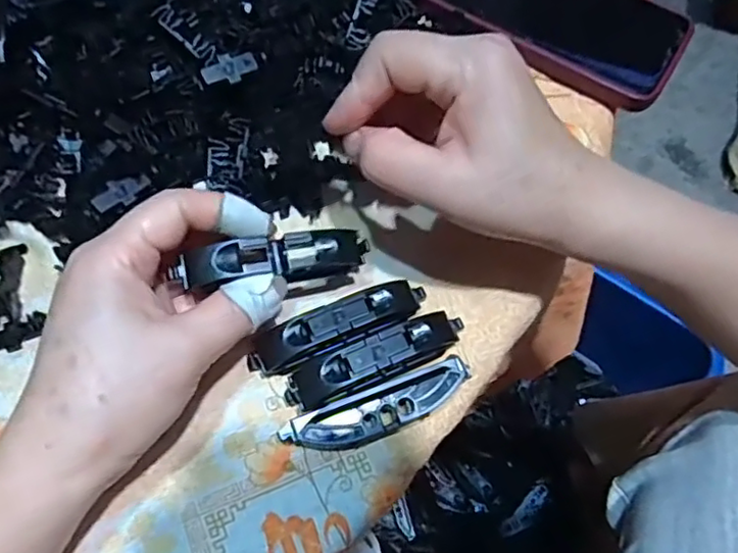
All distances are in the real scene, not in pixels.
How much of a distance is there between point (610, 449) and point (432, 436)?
15.99 inches

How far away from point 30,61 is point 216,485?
0.690ft

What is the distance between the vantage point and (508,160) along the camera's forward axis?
22.6 cm

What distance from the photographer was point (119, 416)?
0.209 m

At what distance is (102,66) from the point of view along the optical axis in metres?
0.305

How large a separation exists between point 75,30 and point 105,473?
218 millimetres

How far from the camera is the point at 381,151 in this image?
0.236 meters

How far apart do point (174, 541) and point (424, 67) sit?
20.2 centimetres

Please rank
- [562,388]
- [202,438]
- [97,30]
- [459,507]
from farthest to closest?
[562,388]
[459,507]
[97,30]
[202,438]

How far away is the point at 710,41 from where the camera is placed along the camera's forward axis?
147.4 cm

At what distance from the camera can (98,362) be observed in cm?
20.9

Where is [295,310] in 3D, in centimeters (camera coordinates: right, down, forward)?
(-3.3, 1.6, 29.4)

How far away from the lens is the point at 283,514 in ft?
0.836

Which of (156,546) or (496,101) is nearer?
(496,101)

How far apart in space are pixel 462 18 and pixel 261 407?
23.7 cm

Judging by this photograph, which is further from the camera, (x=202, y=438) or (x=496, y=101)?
(x=202, y=438)

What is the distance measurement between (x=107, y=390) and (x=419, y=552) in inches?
29.42

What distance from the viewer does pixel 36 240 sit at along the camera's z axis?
11.62 inches

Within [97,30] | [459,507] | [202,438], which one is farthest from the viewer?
[459,507]

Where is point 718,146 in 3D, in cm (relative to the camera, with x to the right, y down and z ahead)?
(73.3, -27.3, 132.9)

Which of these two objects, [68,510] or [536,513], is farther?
[536,513]

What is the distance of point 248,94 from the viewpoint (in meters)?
0.311

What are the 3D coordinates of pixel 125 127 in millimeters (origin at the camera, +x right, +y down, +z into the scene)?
(-111, -68, 296)
